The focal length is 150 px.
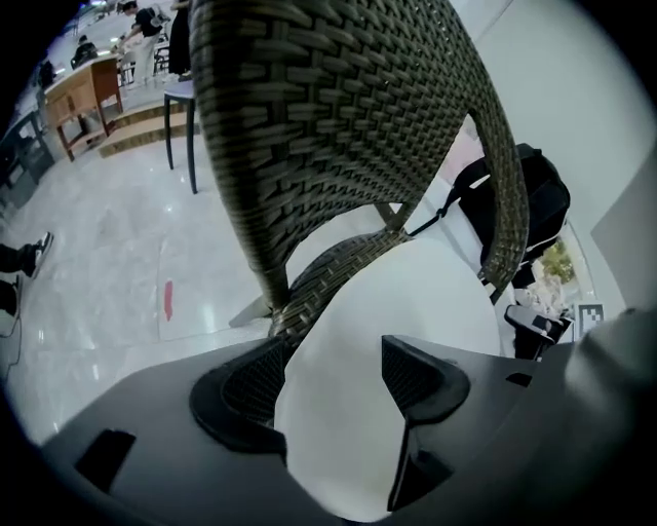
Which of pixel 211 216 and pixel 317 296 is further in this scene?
pixel 211 216

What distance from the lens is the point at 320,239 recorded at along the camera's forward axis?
2.219ft

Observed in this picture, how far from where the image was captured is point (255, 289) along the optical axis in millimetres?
451

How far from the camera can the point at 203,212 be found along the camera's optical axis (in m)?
0.499

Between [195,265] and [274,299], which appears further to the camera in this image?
[195,265]

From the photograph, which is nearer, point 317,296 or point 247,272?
point 317,296

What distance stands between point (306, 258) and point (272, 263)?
1.703 feet

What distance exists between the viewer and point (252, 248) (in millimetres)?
86

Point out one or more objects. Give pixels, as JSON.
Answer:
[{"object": "cushion", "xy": [430, 297]}, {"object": "wicker backrest", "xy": [329, 122]}]

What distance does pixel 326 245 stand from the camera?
0.676 metres

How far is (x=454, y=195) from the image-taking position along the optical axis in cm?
48.2

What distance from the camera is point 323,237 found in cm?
68.7

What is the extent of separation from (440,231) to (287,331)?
2.404ft

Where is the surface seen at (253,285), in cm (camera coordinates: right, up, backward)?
(-24.7, -7.5, -45.5)

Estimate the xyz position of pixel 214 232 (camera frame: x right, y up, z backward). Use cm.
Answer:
(-42.9, 10.5, -48.3)

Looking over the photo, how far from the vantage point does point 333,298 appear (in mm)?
163

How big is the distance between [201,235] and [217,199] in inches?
7.45

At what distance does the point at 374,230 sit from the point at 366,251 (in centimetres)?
66.6
